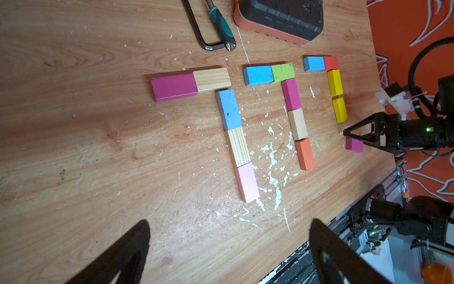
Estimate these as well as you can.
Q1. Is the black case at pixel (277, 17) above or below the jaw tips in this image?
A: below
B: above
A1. B

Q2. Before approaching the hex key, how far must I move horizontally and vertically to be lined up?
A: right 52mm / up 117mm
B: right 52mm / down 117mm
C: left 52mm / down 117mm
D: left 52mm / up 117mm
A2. D

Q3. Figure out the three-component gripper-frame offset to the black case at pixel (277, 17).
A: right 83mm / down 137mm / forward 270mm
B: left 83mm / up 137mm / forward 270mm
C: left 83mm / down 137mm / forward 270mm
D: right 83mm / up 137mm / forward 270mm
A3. D

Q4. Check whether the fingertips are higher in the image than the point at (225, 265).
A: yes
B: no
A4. A

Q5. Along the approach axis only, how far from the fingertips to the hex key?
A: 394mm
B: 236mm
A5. B

